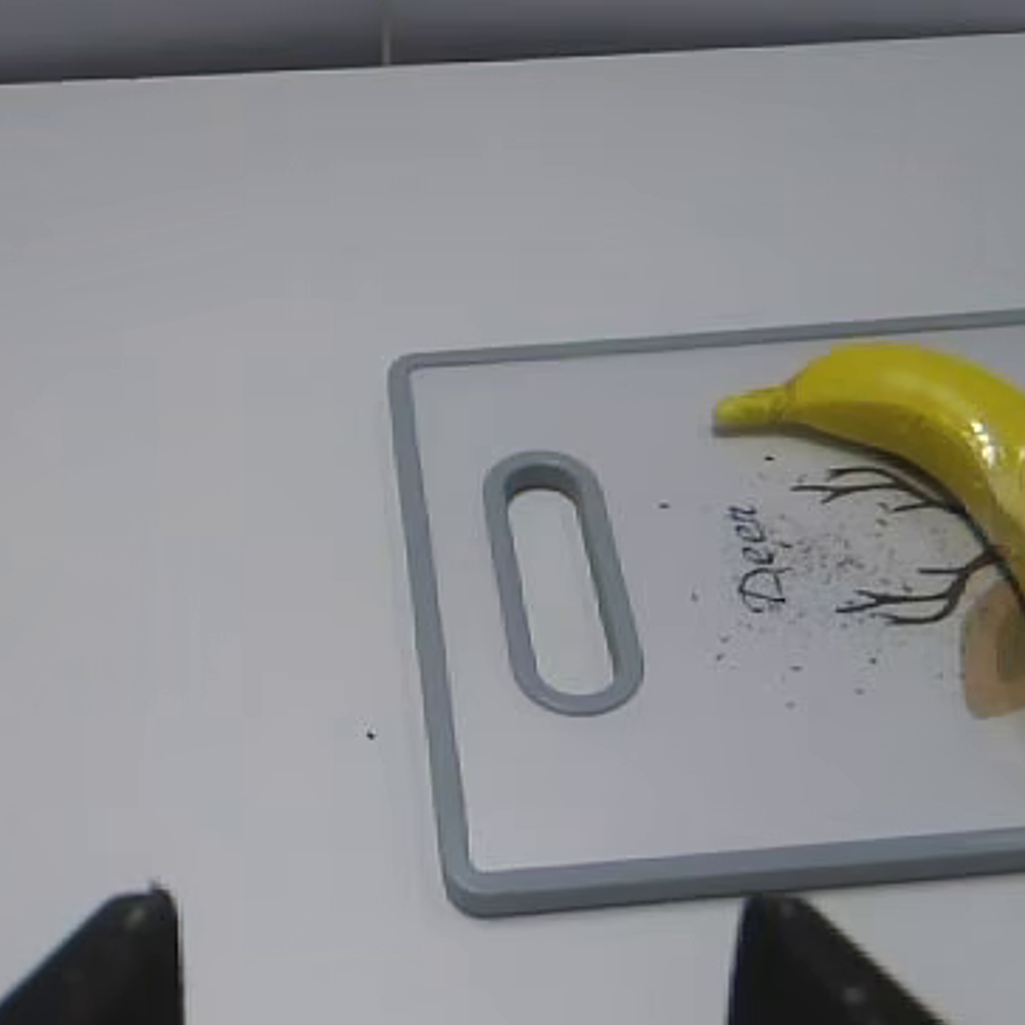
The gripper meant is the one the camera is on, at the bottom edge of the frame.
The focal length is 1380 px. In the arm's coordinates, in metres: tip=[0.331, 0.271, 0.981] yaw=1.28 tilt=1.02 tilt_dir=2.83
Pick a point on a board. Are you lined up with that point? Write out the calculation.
Board: at (453, 758)
Where the gripper would land if lowered vertically: below the image
Error right in the image ≈ 0.011 m
Error up in the image ≈ 0.171 m
Image right, in the arm's axes = (cos(yaw), sin(yaw)) = (cos(1.28), sin(1.28)) = (0.287, 0.958)
Image up, in the arm's axes = (-sin(yaw), cos(yaw)) = (-0.958, 0.287)
Move = error right × image right + error up × image up = 0.011 × (0.287, 0.958) + 0.171 × (-0.958, 0.287) = (-0.161, 0.060) m
Target = tip + move = (0.331, 0.271) + (-0.161, 0.060) = (0.170, 0.331) m
Length of the move = √((-0.161)² + 0.060²) = 0.172 m
Lined up (within 0.02 m)? 0.172 ≥ 0.02, so no
